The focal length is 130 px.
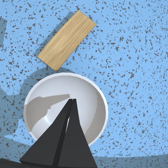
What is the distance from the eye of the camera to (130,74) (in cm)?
17.8

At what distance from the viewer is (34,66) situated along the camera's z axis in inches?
6.13

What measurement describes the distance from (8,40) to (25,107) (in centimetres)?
9.1

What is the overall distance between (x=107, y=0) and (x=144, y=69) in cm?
11.7

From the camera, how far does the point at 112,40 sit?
16.8cm

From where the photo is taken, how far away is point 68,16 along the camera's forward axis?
0.155 meters

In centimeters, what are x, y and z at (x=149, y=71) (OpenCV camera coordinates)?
(10.1, -2.0, 18.3)

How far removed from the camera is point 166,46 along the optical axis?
0.184 metres

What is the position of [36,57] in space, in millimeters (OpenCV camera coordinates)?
(-60, -33, 155)

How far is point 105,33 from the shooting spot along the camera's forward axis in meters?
0.166

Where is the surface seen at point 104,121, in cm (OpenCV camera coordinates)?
(2.4, 4.5, 15.0)

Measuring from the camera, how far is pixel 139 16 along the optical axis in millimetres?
171

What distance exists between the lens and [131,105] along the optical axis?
7.23 inches

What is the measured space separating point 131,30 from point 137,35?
13 mm

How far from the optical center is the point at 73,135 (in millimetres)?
95
